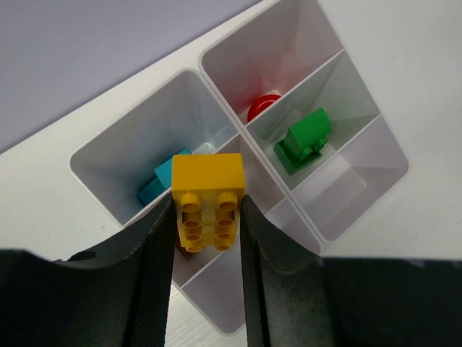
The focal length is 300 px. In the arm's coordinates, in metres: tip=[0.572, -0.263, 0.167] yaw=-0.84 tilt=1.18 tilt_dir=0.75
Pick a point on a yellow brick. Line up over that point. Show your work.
Yellow brick: at (207, 189)
Going straight down, the gripper lands at: (209, 200)
Offset right in the image ~ 0.001 m
Offset up in the image ~ 0.001 m
Image right, in the arm's axes = (cos(yaw), sin(yaw)) = (cos(-0.84), sin(-0.84)) = (0.667, -0.745)
Image up, in the arm's axes = (-sin(yaw), cos(yaw)) = (0.745, 0.667)
Move = offset right * image right + offset up * image up = 0.001 * (0.667, -0.745) + 0.001 * (0.745, 0.667) = (0.001, 0.000) m
New position = tip + move = (0.572, -0.263) + (0.001, 0.000) = (0.573, -0.263) m
Length of the move = sqrt(0.001**2 + 0.000**2) = 0.001 m
Lined up already (within 0.02 m)? 0.001 < 0.02, so yes
